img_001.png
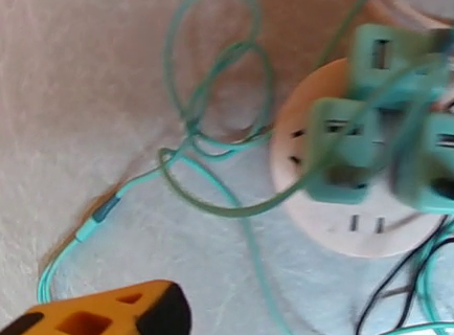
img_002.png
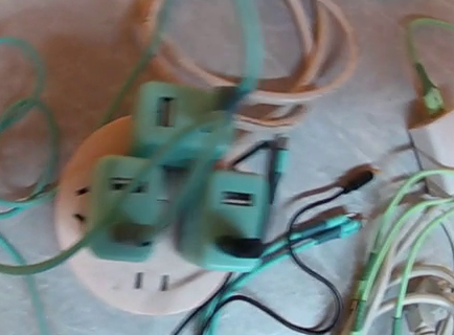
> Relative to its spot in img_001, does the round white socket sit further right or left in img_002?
left
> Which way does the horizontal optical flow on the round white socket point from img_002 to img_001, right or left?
right
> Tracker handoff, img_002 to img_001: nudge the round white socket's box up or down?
up
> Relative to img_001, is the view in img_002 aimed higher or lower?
higher
